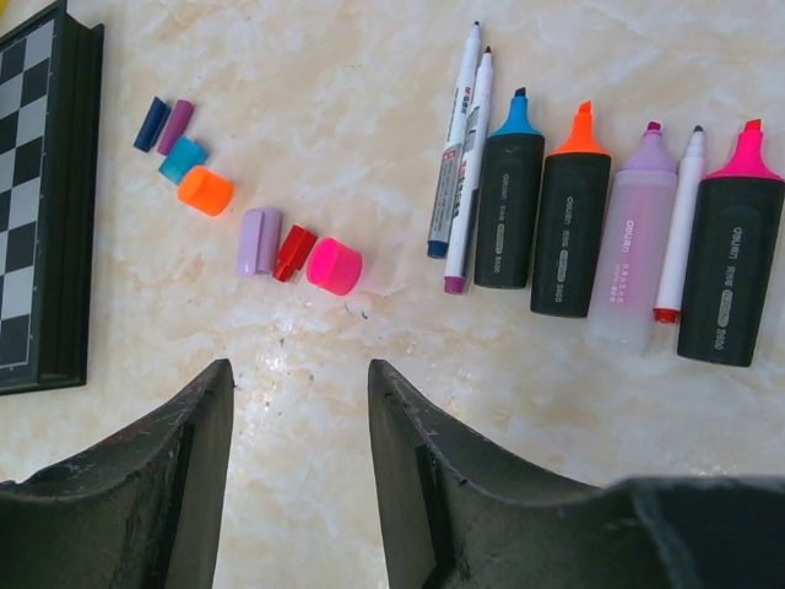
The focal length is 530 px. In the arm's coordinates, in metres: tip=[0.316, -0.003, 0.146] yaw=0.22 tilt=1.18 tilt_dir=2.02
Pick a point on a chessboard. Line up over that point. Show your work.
Chessboard: pixel (6, 344)
Where the gripper would land: (434, 399)
Gap right in the picture ≈ -0.304 m
Gap up in the picture ≈ 0.044 m
Picture right, in the arm's axes = (cos(yaw), sin(yaw)) = (cos(0.22), sin(0.22)) = (0.976, 0.218)
Picture up, in the arm's axes = (-sin(yaw), cos(yaw)) = (-0.218, 0.976)
Move = gap right · picture right + gap up · picture up = -0.304 · (0.976, 0.218) + 0.044 · (-0.218, 0.976) = (-0.306, -0.023) m
Goal = tip + move = (0.316, -0.003) + (-0.306, -0.023) = (0.010, -0.026) m
Distance to move = √((-0.306)² + (-0.023)²) = 0.307 m
Lined up already (within 0.02 m)? 0.307 ≥ 0.02, so no
